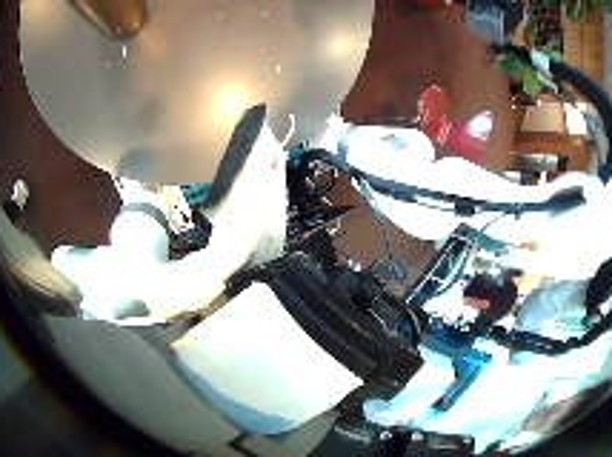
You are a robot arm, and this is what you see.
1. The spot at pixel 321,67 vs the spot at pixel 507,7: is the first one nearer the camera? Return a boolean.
False
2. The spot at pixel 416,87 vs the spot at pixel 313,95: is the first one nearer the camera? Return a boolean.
False
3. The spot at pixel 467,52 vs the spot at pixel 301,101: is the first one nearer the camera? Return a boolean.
False
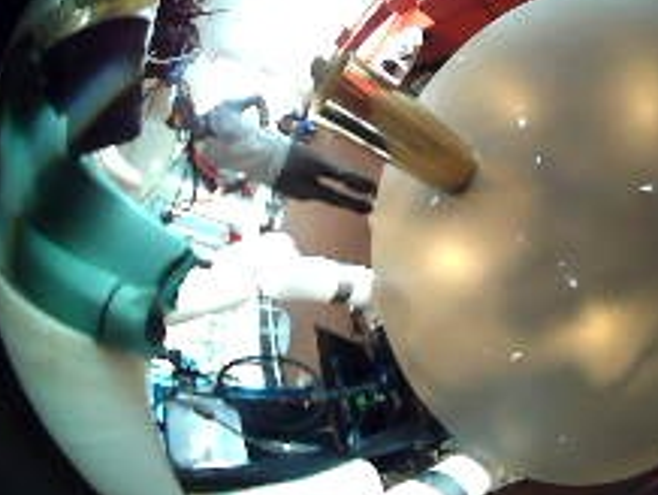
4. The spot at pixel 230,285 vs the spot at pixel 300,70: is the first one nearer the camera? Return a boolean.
True
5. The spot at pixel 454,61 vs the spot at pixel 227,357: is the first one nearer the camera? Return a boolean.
True
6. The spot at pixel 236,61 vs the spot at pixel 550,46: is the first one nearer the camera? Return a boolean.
False
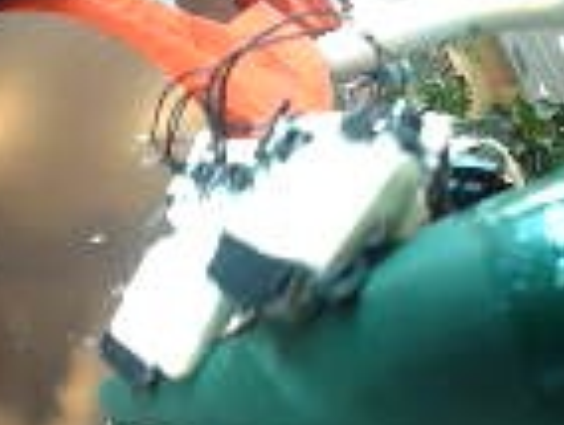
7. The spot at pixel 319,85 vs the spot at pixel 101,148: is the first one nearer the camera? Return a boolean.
False
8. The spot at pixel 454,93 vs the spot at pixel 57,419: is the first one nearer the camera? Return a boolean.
False
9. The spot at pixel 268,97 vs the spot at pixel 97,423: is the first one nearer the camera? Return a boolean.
False
